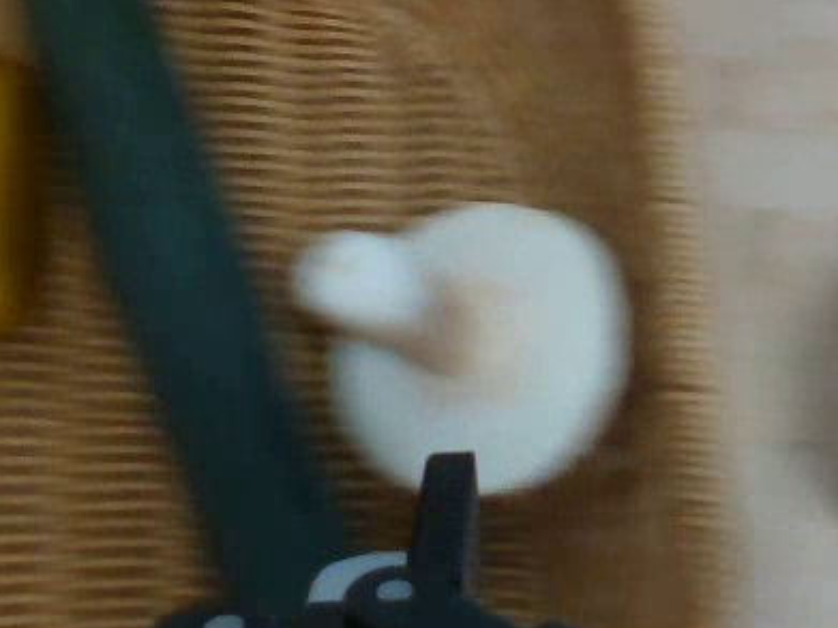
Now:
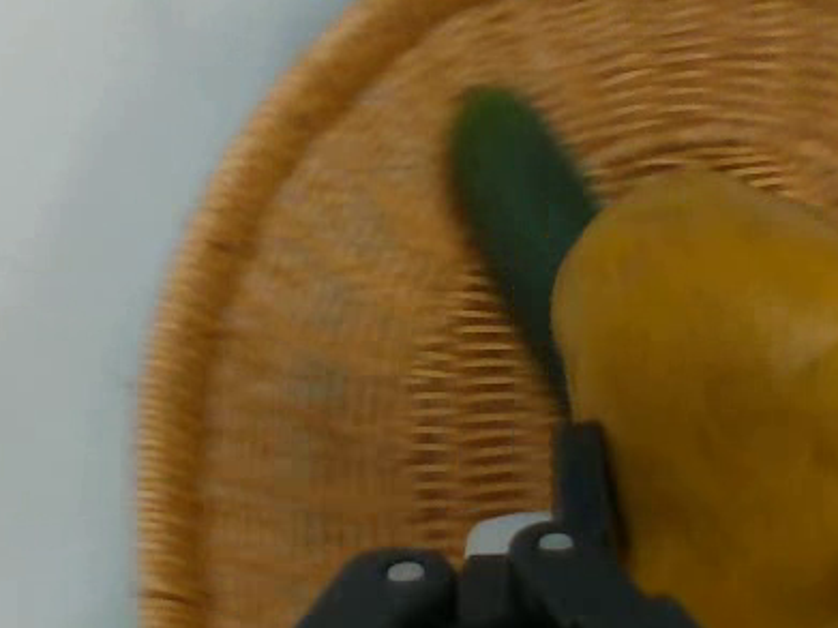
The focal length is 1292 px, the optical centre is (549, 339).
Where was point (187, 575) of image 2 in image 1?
out of view
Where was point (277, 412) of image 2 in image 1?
out of view
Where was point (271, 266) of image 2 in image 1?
out of view
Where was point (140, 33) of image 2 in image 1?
out of view
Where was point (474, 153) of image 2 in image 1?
out of view
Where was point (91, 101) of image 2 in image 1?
out of view
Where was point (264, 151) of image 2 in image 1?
out of view
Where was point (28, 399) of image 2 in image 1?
out of view
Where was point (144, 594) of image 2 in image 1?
out of view
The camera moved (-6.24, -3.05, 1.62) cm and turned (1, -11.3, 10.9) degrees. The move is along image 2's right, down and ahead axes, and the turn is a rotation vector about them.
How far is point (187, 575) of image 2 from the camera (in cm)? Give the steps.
In image 1: out of view, so can't triangulate
Depth ≈ 33.3 cm
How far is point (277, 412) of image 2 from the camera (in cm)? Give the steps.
In image 1: out of view, so can't triangulate
Depth ≈ 36.3 cm
